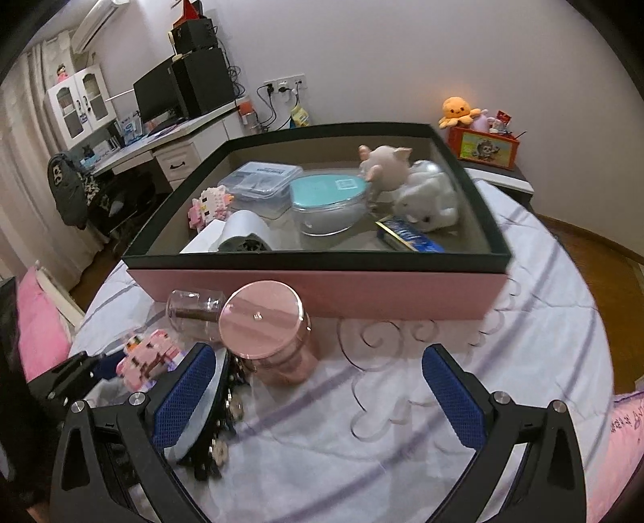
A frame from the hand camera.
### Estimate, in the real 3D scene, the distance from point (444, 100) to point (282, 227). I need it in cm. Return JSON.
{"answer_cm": 121.5}

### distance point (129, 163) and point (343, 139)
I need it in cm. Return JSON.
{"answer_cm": 143.9}

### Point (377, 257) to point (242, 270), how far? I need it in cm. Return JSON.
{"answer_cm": 7.5}

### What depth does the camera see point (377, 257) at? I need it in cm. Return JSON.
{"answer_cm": 11.7}

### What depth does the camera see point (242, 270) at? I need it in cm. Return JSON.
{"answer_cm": 13.8}

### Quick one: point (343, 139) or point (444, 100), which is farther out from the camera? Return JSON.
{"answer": "point (444, 100)"}

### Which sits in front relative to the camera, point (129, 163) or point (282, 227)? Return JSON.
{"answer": "point (282, 227)"}

